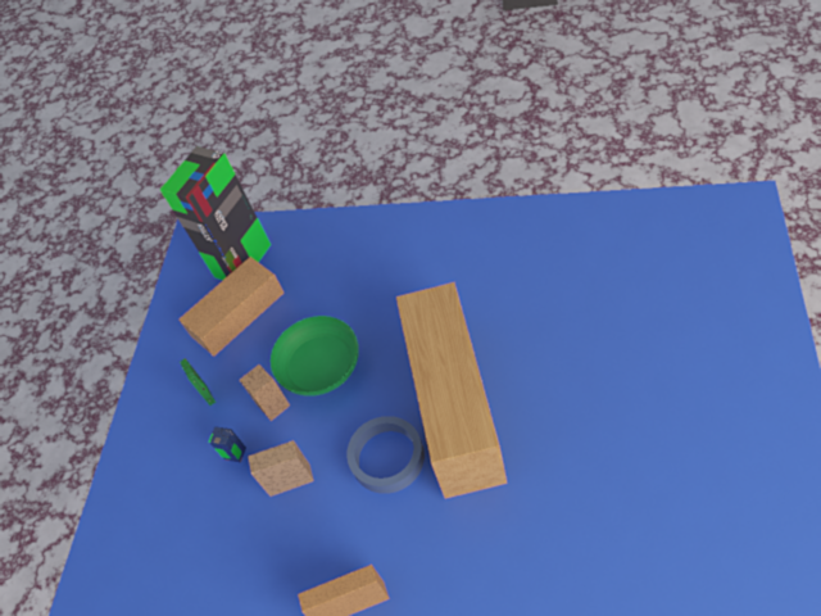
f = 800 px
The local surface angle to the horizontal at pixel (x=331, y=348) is 0 degrees.
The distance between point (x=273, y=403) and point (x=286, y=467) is 11.8 cm.
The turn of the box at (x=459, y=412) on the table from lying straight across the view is 80 degrees.
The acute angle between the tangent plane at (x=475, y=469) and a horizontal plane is 90 degrees.
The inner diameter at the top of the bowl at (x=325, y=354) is 12.3 cm.
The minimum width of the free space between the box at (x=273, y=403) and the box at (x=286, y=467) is 8.3 cm.
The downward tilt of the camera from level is 53 degrees.
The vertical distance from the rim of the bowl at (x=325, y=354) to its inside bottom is 2.6 cm.
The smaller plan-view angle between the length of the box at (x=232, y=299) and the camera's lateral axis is 47 degrees.
